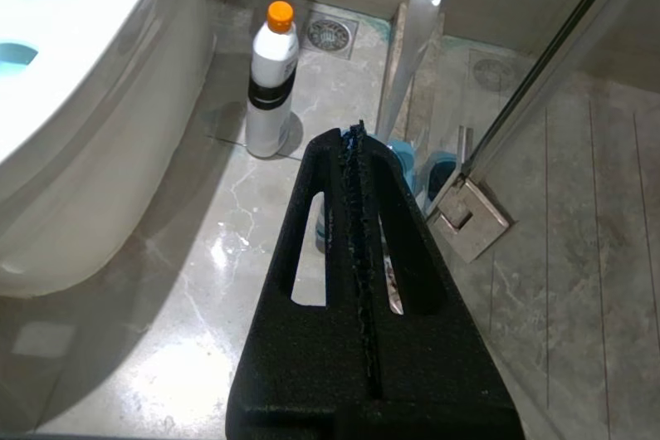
Would the cleaner make it through a 3 inches-wide passage? Answer in JSON.
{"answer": true}

How far is the cleaner from me, looking through this camera in inches? Answer in JSON.
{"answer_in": 27.6}

